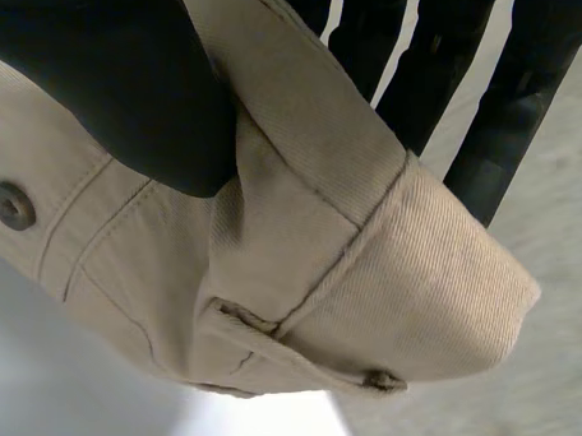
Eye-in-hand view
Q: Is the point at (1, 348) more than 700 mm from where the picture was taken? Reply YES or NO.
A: NO
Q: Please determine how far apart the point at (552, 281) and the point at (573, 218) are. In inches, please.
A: My estimate is 2.7 in.
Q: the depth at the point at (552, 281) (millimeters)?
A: Roughly 512 mm.
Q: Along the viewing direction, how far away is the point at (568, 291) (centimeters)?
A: Around 50.4 cm.
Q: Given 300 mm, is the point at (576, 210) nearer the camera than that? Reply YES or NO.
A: NO
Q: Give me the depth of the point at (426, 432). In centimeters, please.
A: About 54.2 cm.
